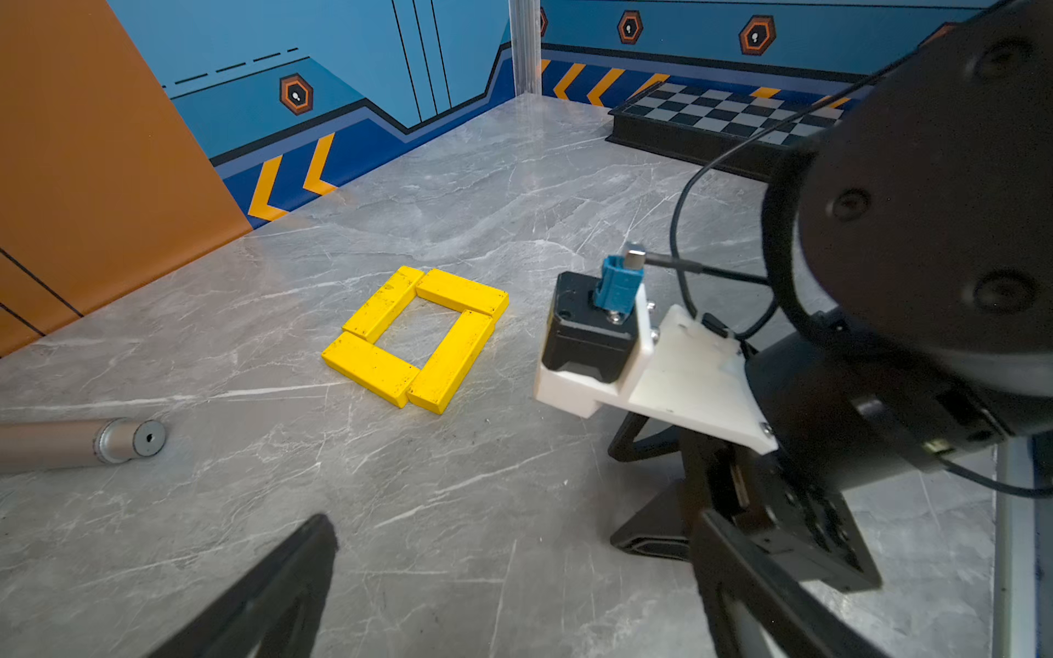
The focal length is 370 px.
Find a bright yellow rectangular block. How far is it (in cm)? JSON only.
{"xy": [433, 389], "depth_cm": 28.3}
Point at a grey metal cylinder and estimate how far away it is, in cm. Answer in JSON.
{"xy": [129, 435], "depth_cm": 26.5}
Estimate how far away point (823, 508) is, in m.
0.148
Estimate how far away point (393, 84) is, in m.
0.596
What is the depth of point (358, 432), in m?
0.282
